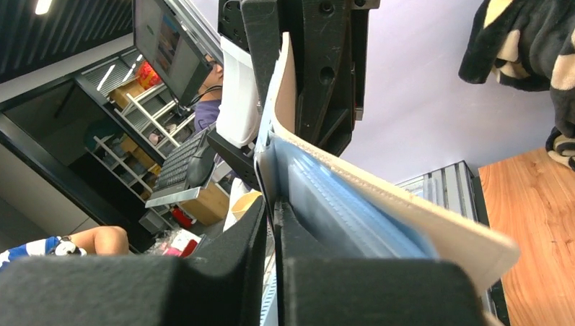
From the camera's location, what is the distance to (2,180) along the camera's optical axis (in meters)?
3.48

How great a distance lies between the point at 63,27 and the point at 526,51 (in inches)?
167.20

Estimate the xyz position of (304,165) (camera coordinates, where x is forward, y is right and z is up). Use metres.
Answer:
(0.114, 0.006, -0.001)

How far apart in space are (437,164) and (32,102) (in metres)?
4.76

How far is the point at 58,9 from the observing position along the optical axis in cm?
306.0

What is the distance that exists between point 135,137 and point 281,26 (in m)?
4.58

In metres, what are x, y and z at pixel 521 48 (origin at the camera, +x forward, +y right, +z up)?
(0.439, 0.333, 0.163)

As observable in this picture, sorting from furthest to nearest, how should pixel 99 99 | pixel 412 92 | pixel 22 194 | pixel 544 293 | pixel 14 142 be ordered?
pixel 99 99 → pixel 22 194 → pixel 14 142 → pixel 412 92 → pixel 544 293

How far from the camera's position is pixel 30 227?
12.113 feet

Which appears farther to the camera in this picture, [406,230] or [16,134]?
[16,134]

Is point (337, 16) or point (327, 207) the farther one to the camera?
point (337, 16)

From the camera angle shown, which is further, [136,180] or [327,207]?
[136,180]

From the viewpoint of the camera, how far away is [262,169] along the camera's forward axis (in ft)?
0.43

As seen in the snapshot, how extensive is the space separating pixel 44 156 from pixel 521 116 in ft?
14.09

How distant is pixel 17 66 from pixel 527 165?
446.6 centimetres

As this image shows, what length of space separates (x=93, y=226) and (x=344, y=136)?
4233mm

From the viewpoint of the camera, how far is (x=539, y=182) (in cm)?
51.2

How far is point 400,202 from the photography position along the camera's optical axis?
0.09 meters

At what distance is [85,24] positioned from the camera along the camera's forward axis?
11.814ft

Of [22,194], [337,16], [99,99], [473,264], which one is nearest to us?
[473,264]

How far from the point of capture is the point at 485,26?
44.5cm

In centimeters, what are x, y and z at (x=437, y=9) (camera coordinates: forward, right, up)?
(51.7, 25.1, 25.7)

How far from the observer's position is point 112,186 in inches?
167.56
